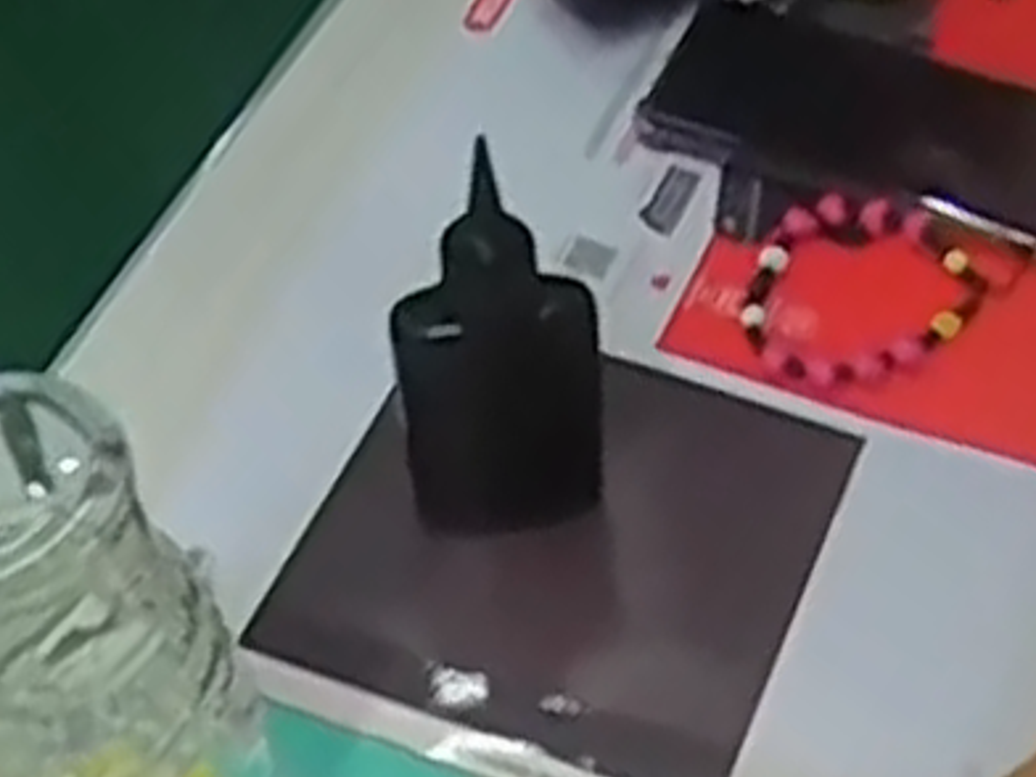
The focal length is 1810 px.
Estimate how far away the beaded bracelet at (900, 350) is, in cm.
59.3
